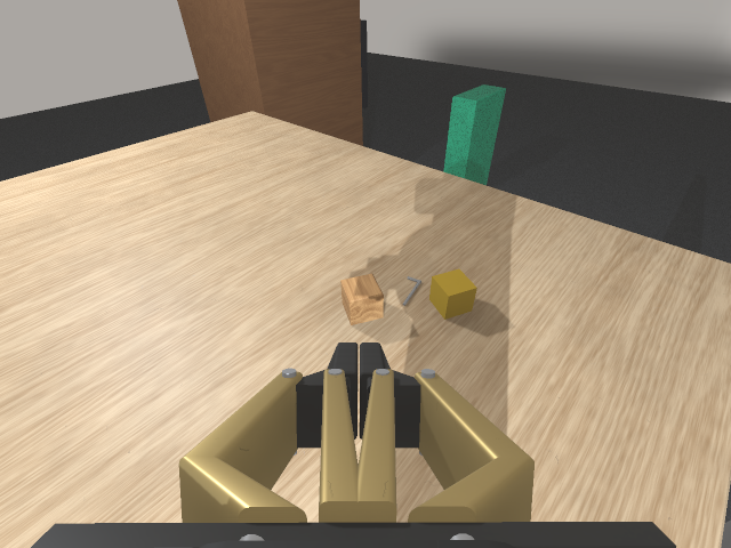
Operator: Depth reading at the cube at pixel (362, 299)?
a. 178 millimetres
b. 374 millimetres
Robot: b
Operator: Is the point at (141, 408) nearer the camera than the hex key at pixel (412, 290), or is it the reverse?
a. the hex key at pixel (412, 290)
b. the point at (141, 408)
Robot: b
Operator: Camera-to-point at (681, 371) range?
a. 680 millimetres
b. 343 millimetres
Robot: b
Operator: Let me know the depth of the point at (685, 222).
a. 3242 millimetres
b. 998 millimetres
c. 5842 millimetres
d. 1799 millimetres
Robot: d
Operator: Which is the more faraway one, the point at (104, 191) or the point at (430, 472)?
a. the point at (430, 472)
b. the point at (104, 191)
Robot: b
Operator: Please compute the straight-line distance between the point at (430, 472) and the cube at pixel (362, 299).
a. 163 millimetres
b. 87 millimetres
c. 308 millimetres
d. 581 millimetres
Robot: a
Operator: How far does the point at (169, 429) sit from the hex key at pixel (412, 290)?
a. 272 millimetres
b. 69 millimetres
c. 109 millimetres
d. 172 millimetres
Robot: a
